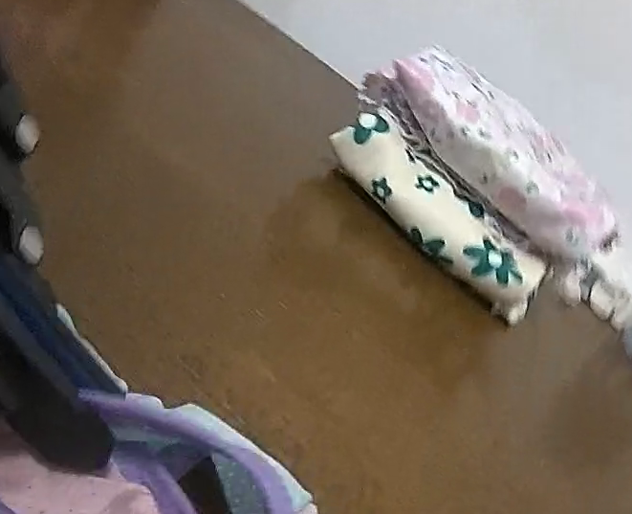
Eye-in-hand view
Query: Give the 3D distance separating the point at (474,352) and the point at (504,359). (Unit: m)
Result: 0.029m
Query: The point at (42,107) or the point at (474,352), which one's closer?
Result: the point at (42,107)
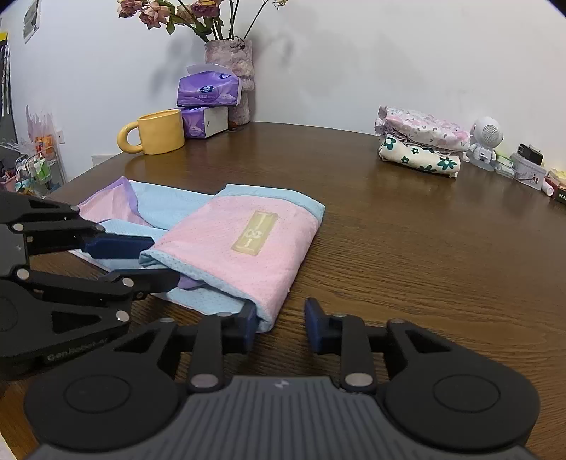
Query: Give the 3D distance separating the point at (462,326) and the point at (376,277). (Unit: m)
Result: 0.083m
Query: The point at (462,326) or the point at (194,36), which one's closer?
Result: the point at (462,326)
